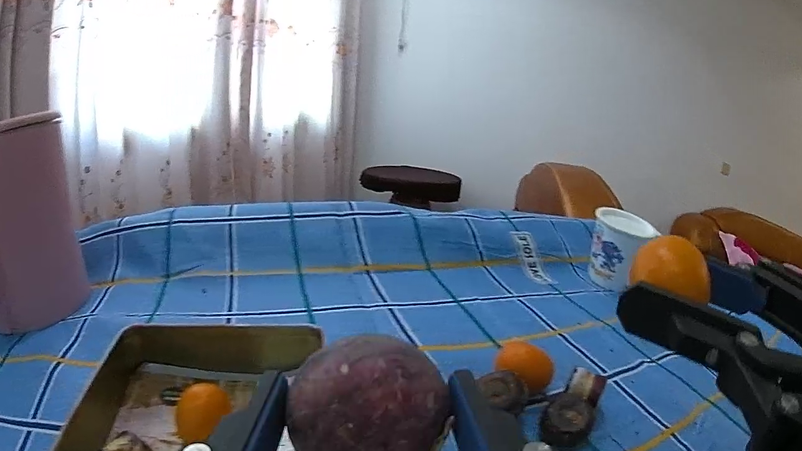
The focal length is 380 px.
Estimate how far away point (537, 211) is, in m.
1.611
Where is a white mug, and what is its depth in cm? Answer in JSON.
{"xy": [618, 234], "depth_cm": 42.1}
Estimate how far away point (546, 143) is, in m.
2.219
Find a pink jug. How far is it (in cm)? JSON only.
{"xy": [53, 293], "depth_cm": 29.6}
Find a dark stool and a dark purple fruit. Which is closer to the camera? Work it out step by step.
Dark stool: at (414, 186), depth ~ 207.9 cm
Dark purple fruit: at (369, 403), depth ~ 9.4 cm
Compare the depths: 9.4 < 207.9
Answer: dark purple fruit
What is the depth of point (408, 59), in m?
2.283
